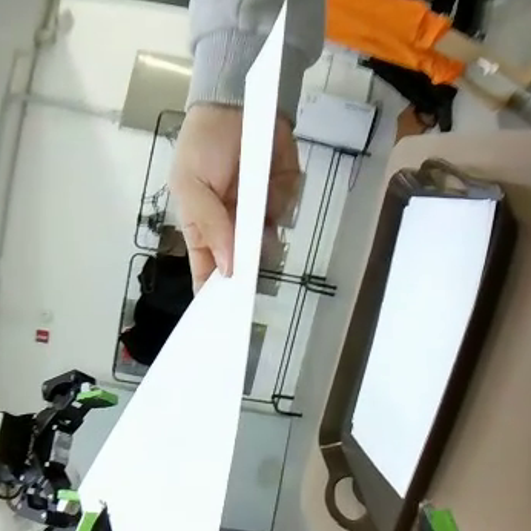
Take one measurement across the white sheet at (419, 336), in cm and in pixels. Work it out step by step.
True size ≈ 30.1 cm
Endpoints: (384, 476), (454, 199)
Apparent size = √((454 − 384)² + (476 − 199)²) = 286 px
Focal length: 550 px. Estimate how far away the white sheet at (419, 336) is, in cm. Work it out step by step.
Depth = focal length × true size / apparent size = 550 × 30.1 / 286 = 57.9 cm
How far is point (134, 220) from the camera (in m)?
4.047
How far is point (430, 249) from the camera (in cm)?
56.4
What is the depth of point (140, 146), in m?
3.864
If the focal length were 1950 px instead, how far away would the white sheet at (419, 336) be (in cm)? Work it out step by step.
Depth = focal length × true size / apparent size = 1950 × 30.1 / 286 = 205.2 cm
